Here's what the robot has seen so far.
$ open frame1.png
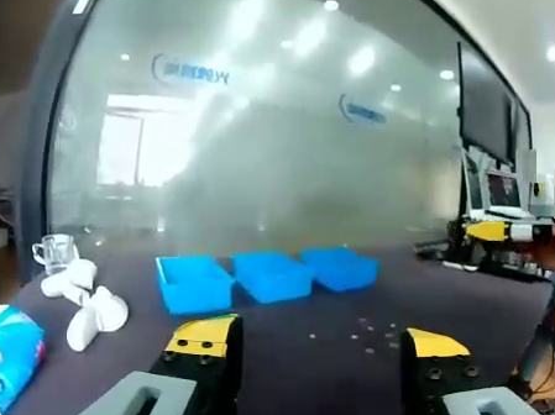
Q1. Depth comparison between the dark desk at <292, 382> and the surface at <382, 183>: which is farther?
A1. The surface at <382, 183>

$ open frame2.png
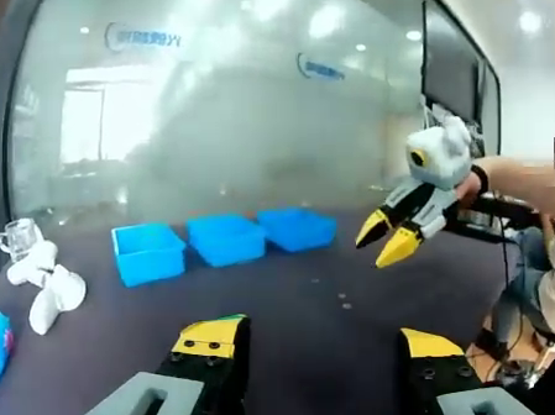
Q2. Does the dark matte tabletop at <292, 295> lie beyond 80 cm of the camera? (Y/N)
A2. N

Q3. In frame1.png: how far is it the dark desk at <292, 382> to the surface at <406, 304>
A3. ~29.9 cm

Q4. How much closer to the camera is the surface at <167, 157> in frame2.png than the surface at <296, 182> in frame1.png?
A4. 15.8 cm

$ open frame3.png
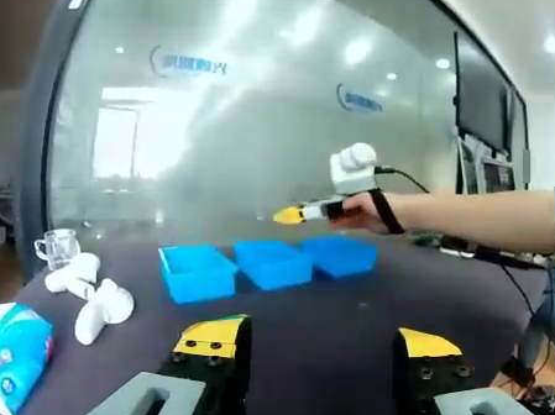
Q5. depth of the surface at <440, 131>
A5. ~119.8 cm

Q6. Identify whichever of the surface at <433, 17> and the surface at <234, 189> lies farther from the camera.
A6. The surface at <433, 17>

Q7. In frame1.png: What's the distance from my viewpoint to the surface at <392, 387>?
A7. ~21.2 cm

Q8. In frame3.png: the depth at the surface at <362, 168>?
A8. ~37.0 cm

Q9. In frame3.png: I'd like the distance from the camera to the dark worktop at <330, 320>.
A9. ~35.5 cm

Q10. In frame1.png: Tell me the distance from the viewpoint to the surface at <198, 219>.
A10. ~72.5 cm

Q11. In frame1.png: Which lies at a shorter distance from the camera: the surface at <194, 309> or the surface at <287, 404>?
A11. The surface at <287, 404>

